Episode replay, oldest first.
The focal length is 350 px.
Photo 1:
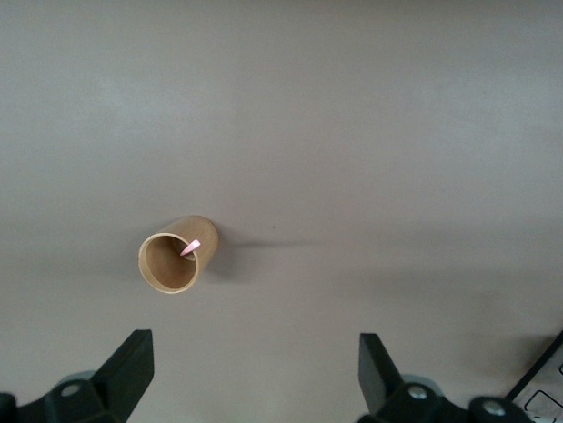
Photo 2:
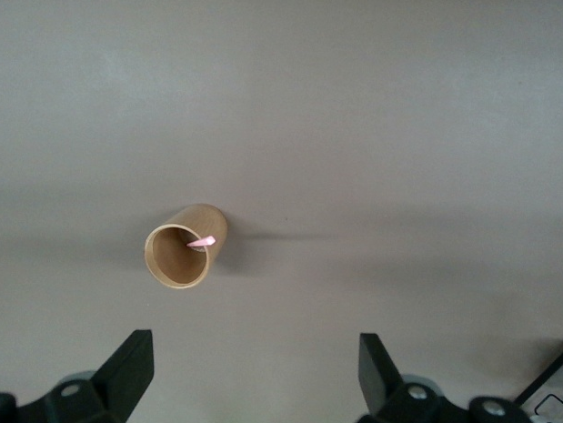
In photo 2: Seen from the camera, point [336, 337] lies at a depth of 58.4 cm.
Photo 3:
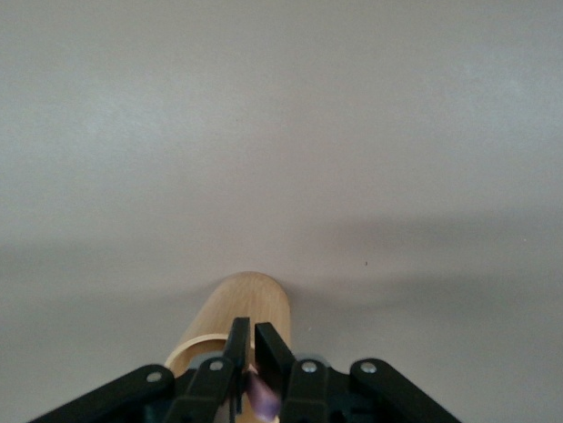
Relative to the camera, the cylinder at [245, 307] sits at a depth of 23.8 cm.
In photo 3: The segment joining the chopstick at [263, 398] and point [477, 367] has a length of 31.6 cm.
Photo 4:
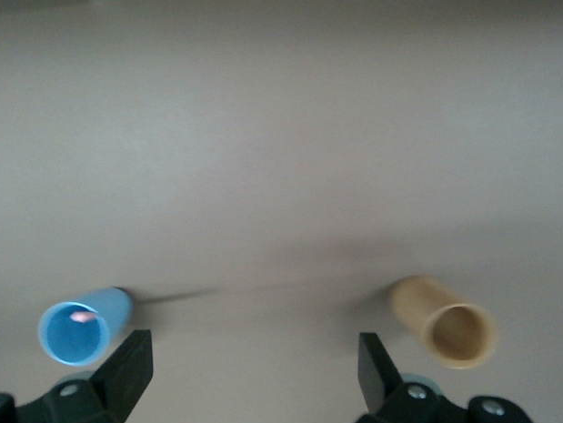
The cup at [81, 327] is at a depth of 47.8 cm.
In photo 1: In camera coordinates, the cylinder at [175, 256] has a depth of 53.9 cm.
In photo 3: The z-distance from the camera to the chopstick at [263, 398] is 12.6 cm.
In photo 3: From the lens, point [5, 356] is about 36.4 cm away.
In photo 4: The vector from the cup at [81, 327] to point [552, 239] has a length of 69.4 cm.
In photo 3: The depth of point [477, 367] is 34.9 cm.
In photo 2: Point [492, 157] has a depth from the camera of 51.2 cm.
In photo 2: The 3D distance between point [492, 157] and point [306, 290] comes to 34.3 cm.
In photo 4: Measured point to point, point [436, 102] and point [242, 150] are 28.8 cm apart.
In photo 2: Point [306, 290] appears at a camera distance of 56.6 cm.
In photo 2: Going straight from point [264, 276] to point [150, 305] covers 19.6 cm.
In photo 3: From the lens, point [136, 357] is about 36.0 cm away.
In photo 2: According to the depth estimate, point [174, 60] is 49.0 cm from the camera.
